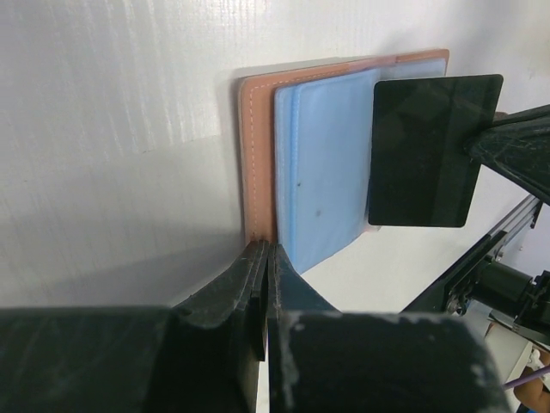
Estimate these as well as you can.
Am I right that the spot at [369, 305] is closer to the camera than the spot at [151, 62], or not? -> no
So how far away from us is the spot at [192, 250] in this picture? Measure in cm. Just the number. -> 13.2
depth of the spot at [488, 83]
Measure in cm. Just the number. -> 15.2
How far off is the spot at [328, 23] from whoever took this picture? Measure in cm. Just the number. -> 13.6
